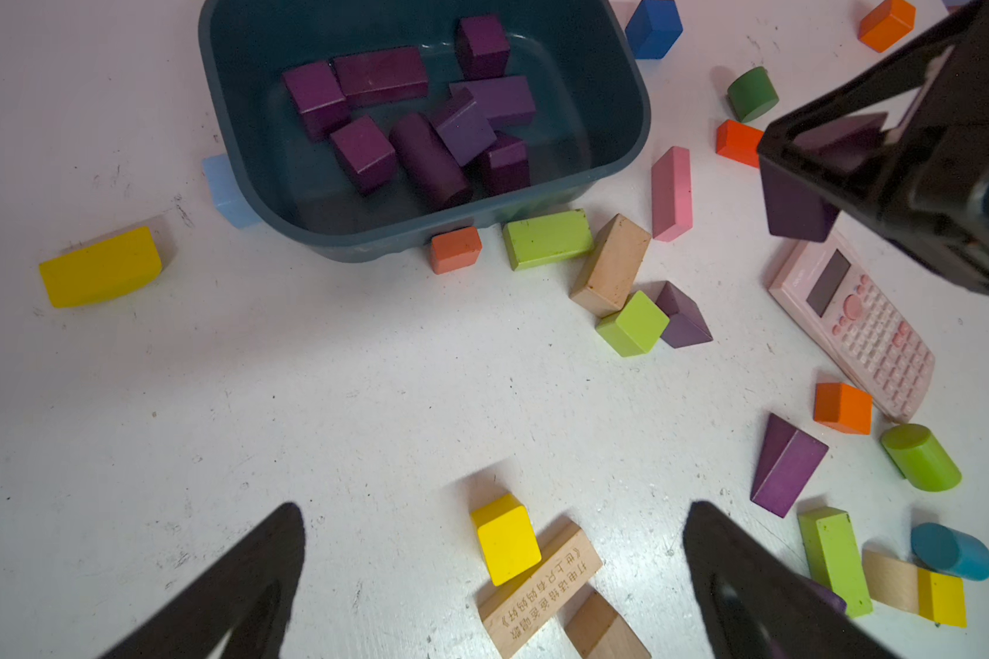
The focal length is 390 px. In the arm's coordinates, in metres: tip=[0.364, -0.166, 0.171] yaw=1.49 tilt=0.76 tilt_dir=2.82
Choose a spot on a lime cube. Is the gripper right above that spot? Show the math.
Lime cube: at (631, 324)
Going straight down, the gripper lands at: (437, 462)
Error right in the picture ≈ 0.120 m
Error up in the picture ≈ 0.079 m
Picture right, in the arm's axes = (cos(yaw), sin(yaw)) = (cos(1.49), sin(1.49)) = (0.081, 0.997)
Picture up, in the arm's axes = (-sin(yaw), cos(yaw)) = (-0.997, 0.081)
Move = error right · picture right + error up · picture up = 0.120 · (0.081, 0.997) + 0.079 · (-0.997, 0.081) = (-0.069, 0.126) m
Goal = tip + move = (0.364, -0.166) + (-0.069, 0.126) = (0.295, -0.040) m
Distance to move = √((-0.069)² + 0.126²) = 0.144 m
Lined up (within 0.02 m)? 0.144 ≥ 0.02, so no
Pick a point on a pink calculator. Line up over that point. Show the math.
Pink calculator: at (860, 330)
Going straight down, the gripper lands at: (437, 462)
Error right in the picture ≈ 0.327 m
Error up in the picture ≈ 0.085 m
Picture right, in the arm's axes = (cos(yaw), sin(yaw)) = (cos(1.49), sin(1.49)) = (0.081, 0.997)
Picture up, in the arm's axes = (-sin(yaw), cos(yaw)) = (-0.997, 0.081)
Move = error right · picture right + error up · picture up = 0.327 · (0.081, 0.997) + 0.085 · (-0.997, 0.081) = (-0.058, 0.333) m
Goal = tip + move = (0.364, -0.166) + (-0.058, 0.333) = (0.306, 0.167) m
Distance to move = √((-0.058)² + 0.333²) = 0.338 m
Lined up before moving (within 0.02 m)? 0.338 ≥ 0.02, so no
